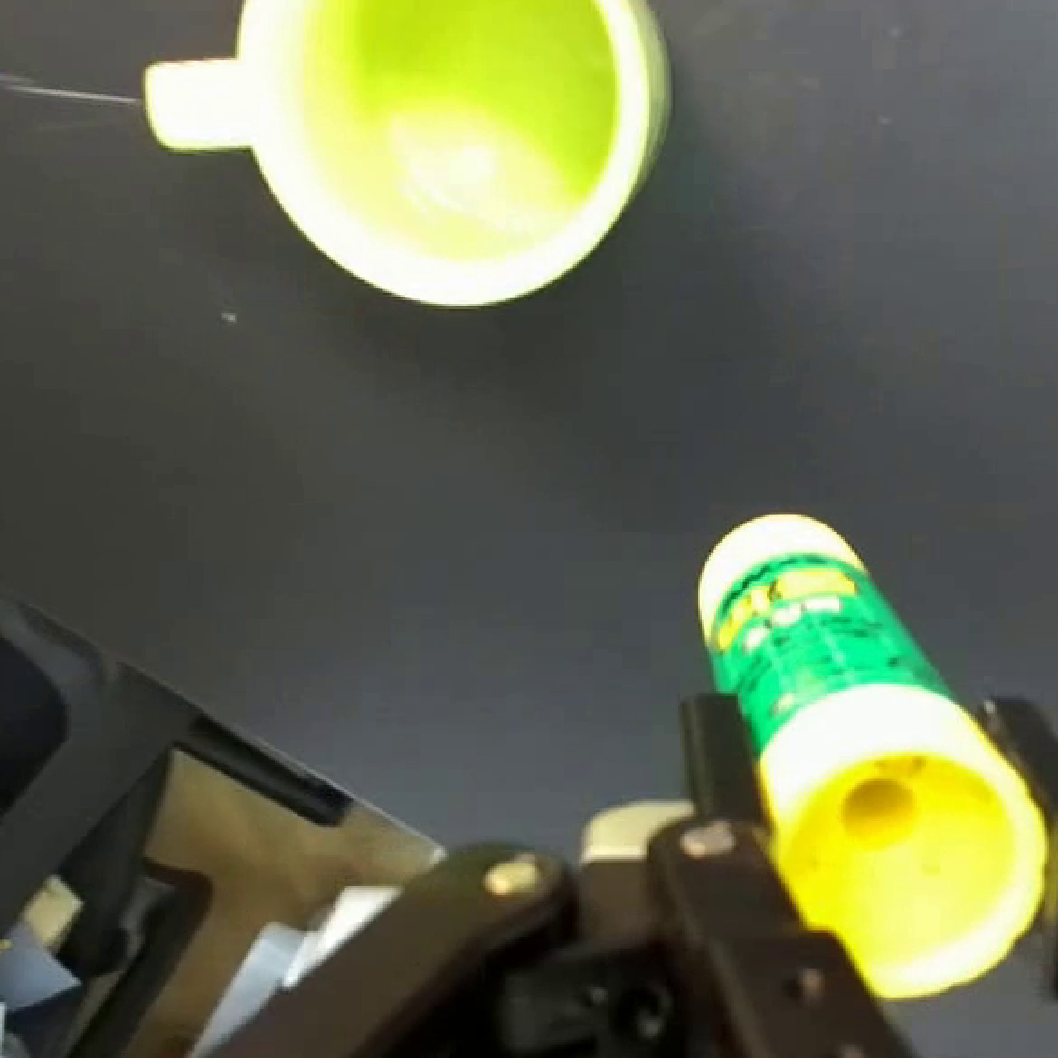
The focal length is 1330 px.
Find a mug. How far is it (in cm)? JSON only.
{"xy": [442, 105], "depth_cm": 36.6}
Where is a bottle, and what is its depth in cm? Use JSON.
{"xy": [899, 802], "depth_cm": 15.8}
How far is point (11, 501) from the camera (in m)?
0.43
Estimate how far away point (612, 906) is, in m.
0.13
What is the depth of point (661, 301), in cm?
38.8
